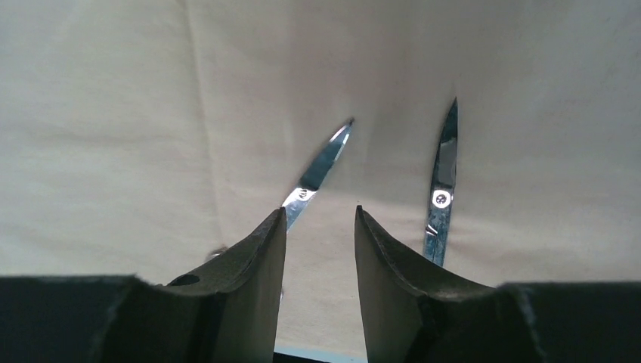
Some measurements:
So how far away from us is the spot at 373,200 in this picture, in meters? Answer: 0.164 metres
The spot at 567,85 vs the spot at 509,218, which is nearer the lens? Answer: The spot at 567,85
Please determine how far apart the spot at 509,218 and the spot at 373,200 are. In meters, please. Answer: 0.065 metres
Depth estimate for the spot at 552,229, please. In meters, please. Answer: 0.150 metres
